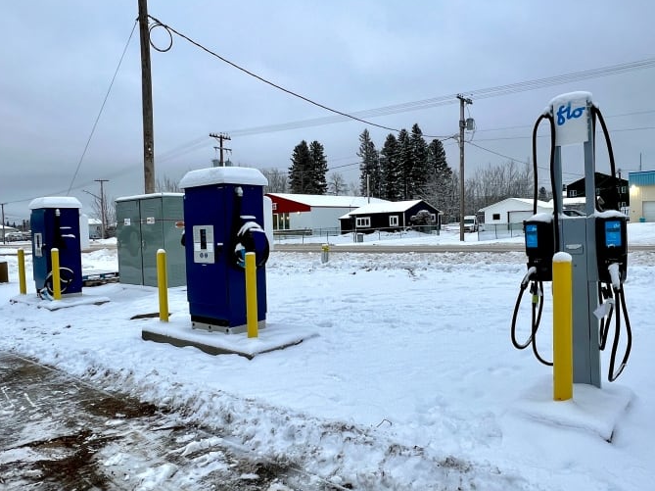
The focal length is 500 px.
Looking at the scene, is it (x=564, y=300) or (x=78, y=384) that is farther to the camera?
(x=78, y=384)

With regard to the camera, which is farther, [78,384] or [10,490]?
[78,384]

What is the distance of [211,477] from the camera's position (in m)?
3.39

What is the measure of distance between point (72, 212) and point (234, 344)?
7.08 m

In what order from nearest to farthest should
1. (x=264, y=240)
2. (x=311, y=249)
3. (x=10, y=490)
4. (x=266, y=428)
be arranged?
(x=10, y=490), (x=266, y=428), (x=264, y=240), (x=311, y=249)

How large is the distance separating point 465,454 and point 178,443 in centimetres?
212

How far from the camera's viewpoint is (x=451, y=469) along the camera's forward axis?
323 cm

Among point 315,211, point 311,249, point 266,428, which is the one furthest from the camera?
point 315,211

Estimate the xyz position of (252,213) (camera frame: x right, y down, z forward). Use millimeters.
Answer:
(-998, -428, 6651)

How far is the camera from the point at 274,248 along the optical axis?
3306 cm

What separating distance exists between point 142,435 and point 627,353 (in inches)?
157

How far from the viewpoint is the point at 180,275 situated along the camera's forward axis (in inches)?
474

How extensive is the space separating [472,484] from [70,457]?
2862mm

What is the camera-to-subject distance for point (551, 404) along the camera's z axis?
3824 millimetres

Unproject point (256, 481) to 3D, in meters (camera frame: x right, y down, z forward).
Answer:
(-0.47, 1.53, 3.33)

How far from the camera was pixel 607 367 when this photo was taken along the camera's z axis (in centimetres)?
509

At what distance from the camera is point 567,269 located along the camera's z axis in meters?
3.64

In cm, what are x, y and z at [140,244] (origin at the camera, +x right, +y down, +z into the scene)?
(-445, -3, 1197)

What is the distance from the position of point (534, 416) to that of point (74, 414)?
3936mm

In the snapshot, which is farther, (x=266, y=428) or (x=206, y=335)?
(x=206, y=335)

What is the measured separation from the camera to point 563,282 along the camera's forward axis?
11.9 feet

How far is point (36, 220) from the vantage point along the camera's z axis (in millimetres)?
11037

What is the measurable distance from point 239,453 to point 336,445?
0.71 m
